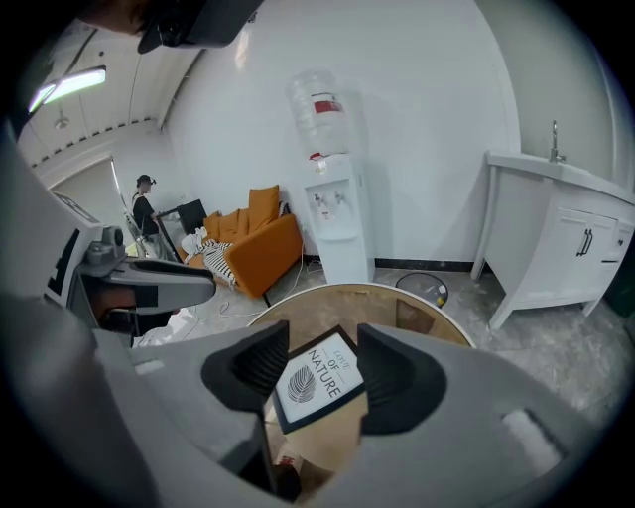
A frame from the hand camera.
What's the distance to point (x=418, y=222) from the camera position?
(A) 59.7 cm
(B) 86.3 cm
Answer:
B
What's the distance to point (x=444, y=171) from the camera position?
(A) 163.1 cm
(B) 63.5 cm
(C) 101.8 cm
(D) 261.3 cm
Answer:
B
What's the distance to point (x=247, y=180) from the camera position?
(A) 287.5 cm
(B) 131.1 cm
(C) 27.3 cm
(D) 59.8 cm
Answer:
B
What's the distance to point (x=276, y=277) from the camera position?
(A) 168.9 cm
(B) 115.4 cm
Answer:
B
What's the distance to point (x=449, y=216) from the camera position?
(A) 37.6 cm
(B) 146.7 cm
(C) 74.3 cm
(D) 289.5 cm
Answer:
C
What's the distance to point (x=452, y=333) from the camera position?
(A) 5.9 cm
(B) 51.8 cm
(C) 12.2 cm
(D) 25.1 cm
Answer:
D
